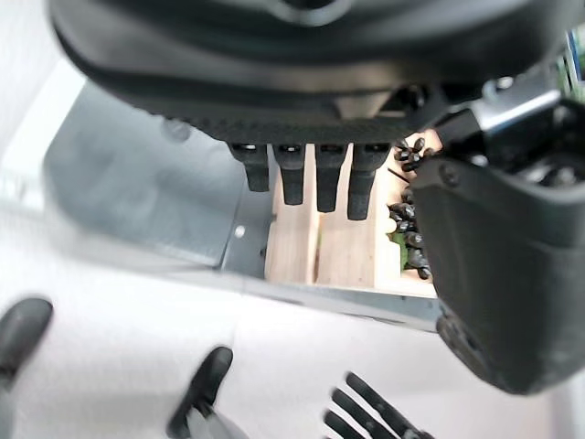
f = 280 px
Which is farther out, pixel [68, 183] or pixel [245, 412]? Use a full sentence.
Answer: Of the two, pixel [68, 183] and pixel [245, 412], the farther is pixel [245, 412].
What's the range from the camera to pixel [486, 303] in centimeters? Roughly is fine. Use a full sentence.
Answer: In this image, the depth of pixel [486, 303] is roughly 7cm.
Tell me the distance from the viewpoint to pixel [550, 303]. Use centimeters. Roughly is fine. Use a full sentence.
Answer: Relative to the camera, pixel [550, 303] sits at a depth of 6cm.
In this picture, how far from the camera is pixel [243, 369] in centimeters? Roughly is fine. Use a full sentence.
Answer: The estimated depth of pixel [243, 369] from the camera is 69cm.
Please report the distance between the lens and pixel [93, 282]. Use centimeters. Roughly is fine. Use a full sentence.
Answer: The camera sees pixel [93, 282] at a depth of 54cm.
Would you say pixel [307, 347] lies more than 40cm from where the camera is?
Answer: Yes.
